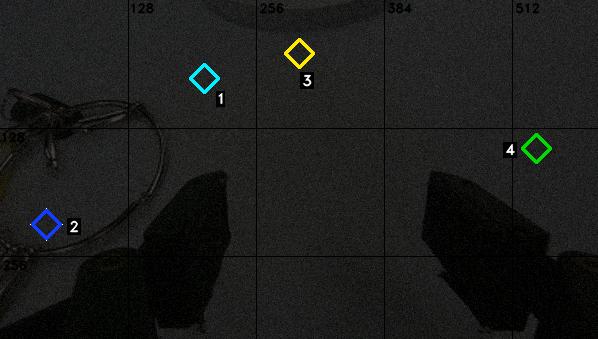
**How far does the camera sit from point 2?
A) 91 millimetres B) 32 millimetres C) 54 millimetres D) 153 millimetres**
D)

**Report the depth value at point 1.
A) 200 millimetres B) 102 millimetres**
A)

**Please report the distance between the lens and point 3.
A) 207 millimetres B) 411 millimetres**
A)

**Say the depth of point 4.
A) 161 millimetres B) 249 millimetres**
A)

